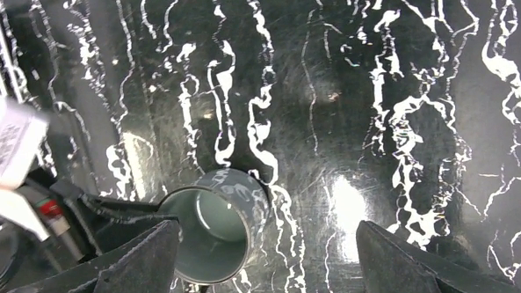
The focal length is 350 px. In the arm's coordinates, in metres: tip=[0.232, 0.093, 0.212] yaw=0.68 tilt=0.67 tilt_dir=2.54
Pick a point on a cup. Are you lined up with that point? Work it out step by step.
Cup: pixel (220, 210)
Where the gripper would land if lowered vertically: (314, 156)
Gap right in the picture ≈ -0.099 m
Gap up in the picture ≈ -0.061 m
Picture right, in the arm's axes = (cos(yaw), sin(yaw)) = (cos(0.68), sin(0.68)) = (0.778, 0.629)
Picture up, in the arm's axes = (-sin(yaw), cos(yaw)) = (-0.629, 0.778)
Move = gap right · picture right + gap up · picture up = -0.099 · (0.778, 0.629) + (-0.061) · (-0.629, 0.778) = (-0.039, -0.110) m
Goal = tip + move = (0.232, 0.093) + (-0.039, -0.110) = (0.193, -0.017) m
Length of the move = √((-0.039)² + (-0.110)²) = 0.117 m
Lined up (within 0.02 m)? 0.117 ≥ 0.02, so no
